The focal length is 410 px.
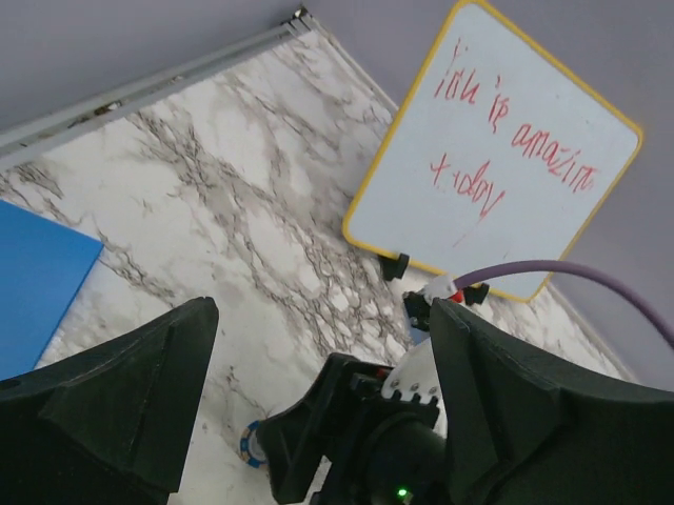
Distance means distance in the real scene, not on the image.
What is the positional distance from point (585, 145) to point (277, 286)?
0.422 metres

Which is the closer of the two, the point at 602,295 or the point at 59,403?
the point at 59,403

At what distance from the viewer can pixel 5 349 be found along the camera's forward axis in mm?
277

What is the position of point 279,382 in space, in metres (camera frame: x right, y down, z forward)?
(-0.058, 0.118, 0.391)

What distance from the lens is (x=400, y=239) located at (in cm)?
49.8

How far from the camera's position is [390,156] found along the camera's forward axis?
44.6cm

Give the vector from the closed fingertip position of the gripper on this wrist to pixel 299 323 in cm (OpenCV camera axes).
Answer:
(-3.6, 4.9, 27.8)

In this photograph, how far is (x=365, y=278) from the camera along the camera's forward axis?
1.650 ft

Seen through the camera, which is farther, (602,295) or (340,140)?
(602,295)

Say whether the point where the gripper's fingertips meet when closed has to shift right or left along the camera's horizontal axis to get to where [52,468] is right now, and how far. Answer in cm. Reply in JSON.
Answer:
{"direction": "left", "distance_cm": 3.9}

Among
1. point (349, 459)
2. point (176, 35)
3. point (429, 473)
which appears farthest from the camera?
point (176, 35)

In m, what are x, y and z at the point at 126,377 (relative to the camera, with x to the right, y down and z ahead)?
(-0.045, 0.025, 0.087)

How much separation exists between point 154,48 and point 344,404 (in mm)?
431

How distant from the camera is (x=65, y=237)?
0.319m

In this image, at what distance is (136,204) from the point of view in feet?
1.249

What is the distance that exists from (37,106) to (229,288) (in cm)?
24.6

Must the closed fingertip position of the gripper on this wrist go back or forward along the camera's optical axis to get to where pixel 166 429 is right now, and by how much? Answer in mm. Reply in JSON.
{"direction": "back", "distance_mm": 42}

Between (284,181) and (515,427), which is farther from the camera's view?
(284,181)

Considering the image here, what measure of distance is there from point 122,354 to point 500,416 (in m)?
0.083

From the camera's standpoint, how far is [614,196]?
2.006 feet

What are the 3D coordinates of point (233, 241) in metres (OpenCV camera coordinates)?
(-0.109, -0.017, 0.422)

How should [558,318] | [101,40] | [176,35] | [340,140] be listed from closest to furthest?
[101,40]
[176,35]
[340,140]
[558,318]

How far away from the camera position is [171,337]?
0.360 ft

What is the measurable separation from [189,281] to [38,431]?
332mm

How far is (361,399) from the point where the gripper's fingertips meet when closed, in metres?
0.125

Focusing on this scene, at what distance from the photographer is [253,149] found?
482 mm

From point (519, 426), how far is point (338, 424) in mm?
202
